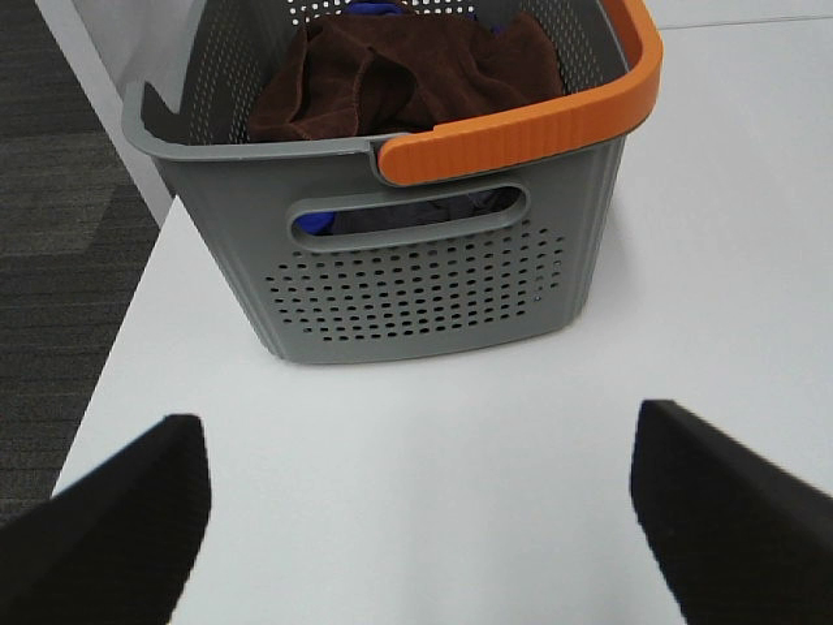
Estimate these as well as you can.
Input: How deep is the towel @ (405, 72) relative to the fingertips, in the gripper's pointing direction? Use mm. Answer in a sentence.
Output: Looking down the gripper's axis, the fingertips are behind the towel @ (405, 72) by 387 mm.
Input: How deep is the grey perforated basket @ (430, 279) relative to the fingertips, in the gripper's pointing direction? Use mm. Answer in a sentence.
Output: Looking down the gripper's axis, the fingertips are behind the grey perforated basket @ (430, 279) by 238 mm.
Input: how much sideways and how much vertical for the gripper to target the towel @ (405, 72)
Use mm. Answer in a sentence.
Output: In the wrist camera view, aligning the jaws with the towel @ (405, 72) takes a move of 1 mm left and 50 mm up.
